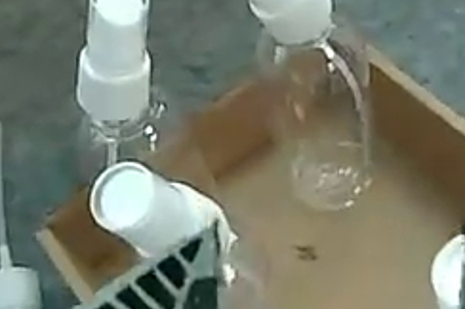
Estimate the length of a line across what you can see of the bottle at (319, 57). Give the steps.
Physical span ≈ 3.8 cm
Endpoints: (264, 76), (363, 43)
Span in the image = √((363 − 264)² + (76 − 43)²) = 104 px
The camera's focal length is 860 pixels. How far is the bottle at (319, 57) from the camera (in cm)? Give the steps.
Distance from the camera = focal length × physical span ÷ span in the image = 860 × 3.8 ÷ 104 = 31.4 cm
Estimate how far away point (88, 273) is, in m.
0.353
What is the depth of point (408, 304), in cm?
32.8
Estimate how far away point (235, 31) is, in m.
0.432
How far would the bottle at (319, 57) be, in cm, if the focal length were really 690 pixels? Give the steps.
Distance from the camera = focal length × physical span ÷ span in the image = 690 × 3.8 ÷ 104 = 25.2 cm
